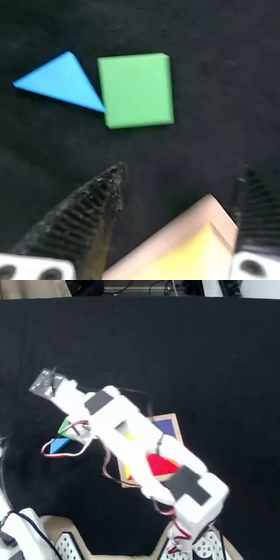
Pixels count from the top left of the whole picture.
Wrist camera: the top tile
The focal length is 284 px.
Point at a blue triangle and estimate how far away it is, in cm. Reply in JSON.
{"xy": [59, 81], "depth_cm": 15.2}
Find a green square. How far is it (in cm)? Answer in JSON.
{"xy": [136, 89], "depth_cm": 15.6}
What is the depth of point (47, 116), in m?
0.156
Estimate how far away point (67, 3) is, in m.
0.146
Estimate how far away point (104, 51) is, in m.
0.152
